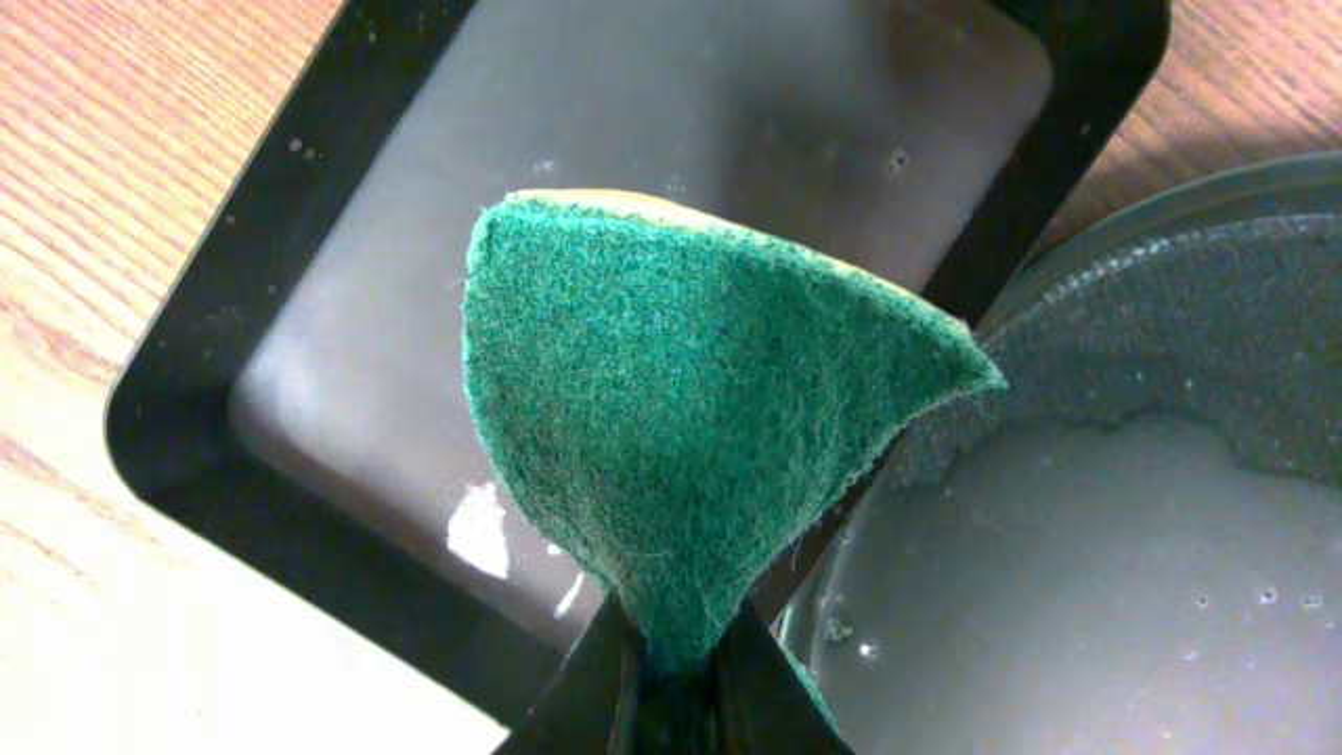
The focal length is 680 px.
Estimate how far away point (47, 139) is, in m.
0.22
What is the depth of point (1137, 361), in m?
0.22
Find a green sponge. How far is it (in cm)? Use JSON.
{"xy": [703, 428], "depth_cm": 7.3}
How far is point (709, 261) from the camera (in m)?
0.07
